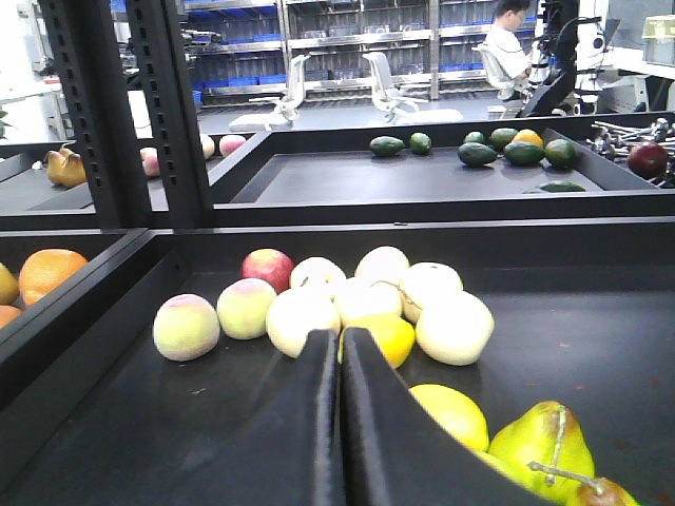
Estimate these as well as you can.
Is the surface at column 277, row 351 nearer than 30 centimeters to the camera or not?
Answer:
No
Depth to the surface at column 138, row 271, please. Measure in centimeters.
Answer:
Roughly 79.4 centimeters
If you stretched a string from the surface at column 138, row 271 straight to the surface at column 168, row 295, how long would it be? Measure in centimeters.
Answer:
Roughly 5.7 centimeters
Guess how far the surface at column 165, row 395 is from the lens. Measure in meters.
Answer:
Roughly 0.573 meters
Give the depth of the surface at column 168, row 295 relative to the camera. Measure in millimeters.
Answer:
Roughly 799 millimeters
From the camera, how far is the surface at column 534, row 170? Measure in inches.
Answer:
Roughly 50.2 inches
